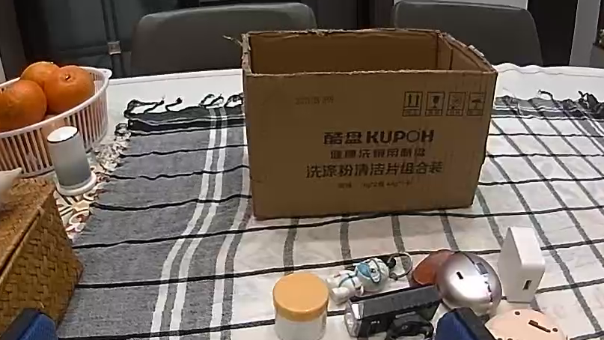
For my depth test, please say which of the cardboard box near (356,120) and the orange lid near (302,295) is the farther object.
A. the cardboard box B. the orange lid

A. the cardboard box

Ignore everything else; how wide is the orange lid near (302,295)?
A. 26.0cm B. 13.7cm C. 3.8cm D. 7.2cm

C. 3.8cm

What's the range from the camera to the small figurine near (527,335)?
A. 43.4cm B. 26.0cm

B. 26.0cm

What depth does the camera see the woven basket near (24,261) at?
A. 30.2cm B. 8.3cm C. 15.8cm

A. 30.2cm

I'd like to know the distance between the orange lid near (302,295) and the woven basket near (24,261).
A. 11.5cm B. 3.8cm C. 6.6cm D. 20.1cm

D. 20.1cm

